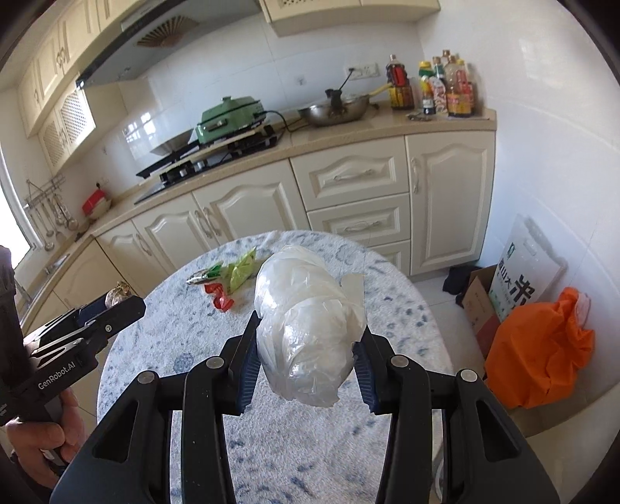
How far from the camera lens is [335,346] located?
0.281 ft

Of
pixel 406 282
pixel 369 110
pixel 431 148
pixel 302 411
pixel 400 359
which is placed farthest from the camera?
pixel 369 110

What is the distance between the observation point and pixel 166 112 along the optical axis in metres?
1.080

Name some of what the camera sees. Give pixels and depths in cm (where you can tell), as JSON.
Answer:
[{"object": "orange bag", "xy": [539, 349]}, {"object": "round table", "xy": [388, 302], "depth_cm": 28.6}]

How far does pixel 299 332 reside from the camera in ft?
0.290

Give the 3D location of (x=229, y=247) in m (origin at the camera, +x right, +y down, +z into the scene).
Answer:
(-0.161, -0.017, 0.502)

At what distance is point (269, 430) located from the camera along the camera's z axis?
19.8 centimetres

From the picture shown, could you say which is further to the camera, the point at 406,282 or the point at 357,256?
the point at 357,256

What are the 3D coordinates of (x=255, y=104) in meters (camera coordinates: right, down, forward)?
(-0.205, -0.634, 0.854)

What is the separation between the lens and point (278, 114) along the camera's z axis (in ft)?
3.622

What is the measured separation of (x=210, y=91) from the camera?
3.391ft

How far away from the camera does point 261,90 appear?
1052mm

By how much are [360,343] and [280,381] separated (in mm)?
36

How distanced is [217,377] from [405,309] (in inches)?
10.03

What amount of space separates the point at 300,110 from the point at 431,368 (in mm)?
1006

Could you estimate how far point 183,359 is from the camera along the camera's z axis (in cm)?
29.7

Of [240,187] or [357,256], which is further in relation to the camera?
[240,187]

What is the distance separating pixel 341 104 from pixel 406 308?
77.7 centimetres
